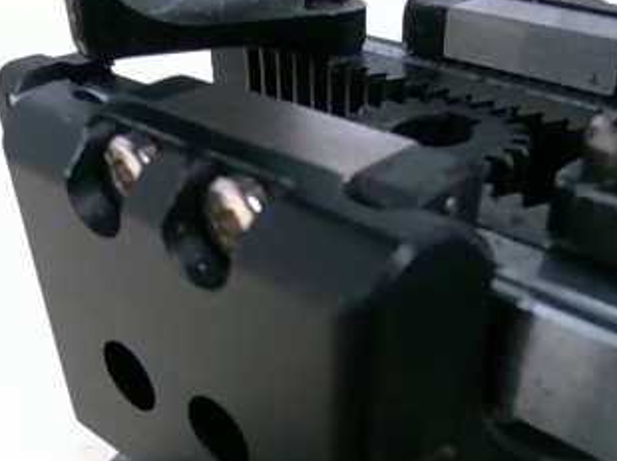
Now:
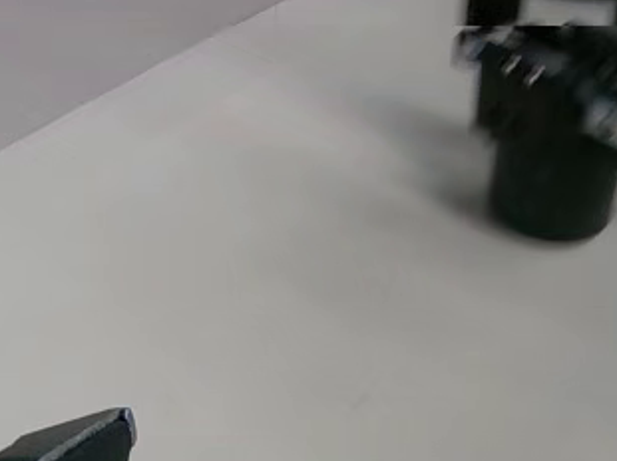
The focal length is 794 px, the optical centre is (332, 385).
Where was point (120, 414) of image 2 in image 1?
on the gripper
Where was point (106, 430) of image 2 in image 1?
on the gripper
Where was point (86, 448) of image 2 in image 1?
on the gripper
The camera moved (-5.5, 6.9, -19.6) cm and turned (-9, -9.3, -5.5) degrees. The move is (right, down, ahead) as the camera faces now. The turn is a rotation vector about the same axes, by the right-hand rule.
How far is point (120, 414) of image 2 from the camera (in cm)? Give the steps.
Same point in image 1: it moves with the camera, so can't triangulate
Depth ≈ 9.9 cm
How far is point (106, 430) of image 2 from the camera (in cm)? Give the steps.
Same point in image 1: it moves with the camera, so can't triangulate
Depth ≈ 9.1 cm
